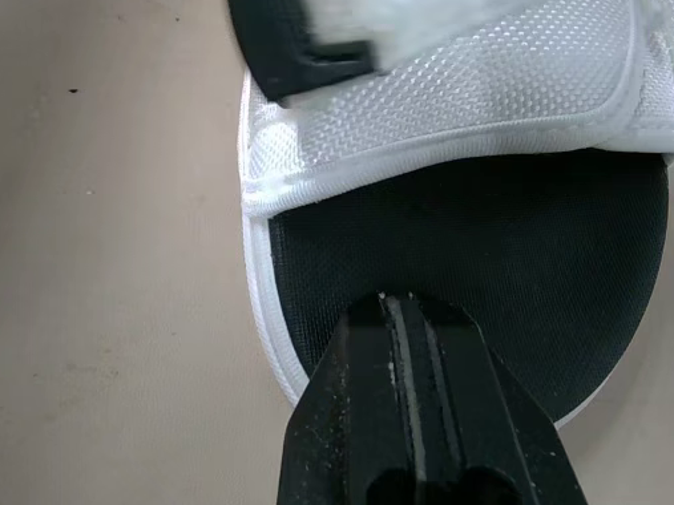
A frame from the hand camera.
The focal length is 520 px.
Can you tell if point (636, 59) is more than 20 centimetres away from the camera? no
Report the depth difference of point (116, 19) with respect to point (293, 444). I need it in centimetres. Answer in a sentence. Point (116, 19) sits 8.3 centimetres further back.
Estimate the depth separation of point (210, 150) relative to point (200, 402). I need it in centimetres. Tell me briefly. 2.3 centimetres, approximately.
